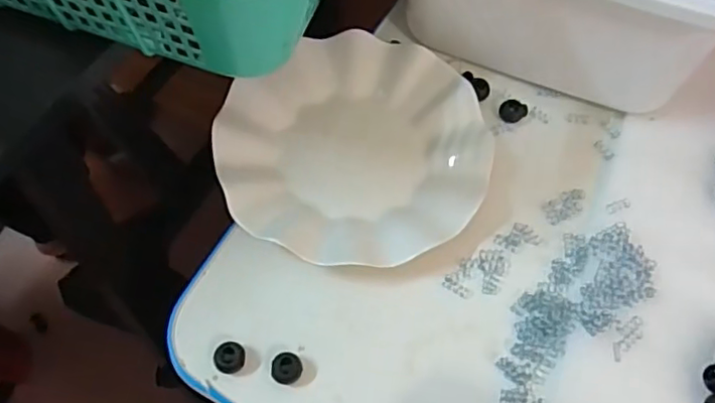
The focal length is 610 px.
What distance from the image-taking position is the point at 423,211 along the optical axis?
40.4 cm

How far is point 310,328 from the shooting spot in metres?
0.367

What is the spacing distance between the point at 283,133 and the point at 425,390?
19.7cm

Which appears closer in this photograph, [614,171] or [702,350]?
[702,350]

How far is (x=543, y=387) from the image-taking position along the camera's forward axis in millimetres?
357

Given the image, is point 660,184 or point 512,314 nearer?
point 512,314

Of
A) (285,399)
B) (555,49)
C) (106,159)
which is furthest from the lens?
(106,159)

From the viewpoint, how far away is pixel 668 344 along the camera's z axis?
1.201 ft

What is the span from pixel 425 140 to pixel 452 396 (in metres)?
0.177

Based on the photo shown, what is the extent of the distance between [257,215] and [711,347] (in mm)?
287

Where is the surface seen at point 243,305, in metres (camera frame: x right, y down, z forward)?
(-0.070, 0.063, 0.370)

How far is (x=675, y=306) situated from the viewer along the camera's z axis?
378 millimetres

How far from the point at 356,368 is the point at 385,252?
0.235ft

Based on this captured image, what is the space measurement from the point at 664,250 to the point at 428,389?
18.3cm

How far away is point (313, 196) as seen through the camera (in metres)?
0.407

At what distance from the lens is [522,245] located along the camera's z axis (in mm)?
404

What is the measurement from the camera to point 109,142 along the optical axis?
492 millimetres

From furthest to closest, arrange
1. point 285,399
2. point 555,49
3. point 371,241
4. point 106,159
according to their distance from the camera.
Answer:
point 106,159, point 555,49, point 371,241, point 285,399

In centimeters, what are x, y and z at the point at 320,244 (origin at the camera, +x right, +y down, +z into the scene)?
(-2.3, 2.7, 37.9)

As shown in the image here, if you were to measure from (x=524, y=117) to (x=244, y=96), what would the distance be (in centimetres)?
20.8

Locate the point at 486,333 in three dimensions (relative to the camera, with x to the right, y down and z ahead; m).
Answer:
(0.079, 0.081, 0.373)

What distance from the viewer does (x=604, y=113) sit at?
0.466 metres
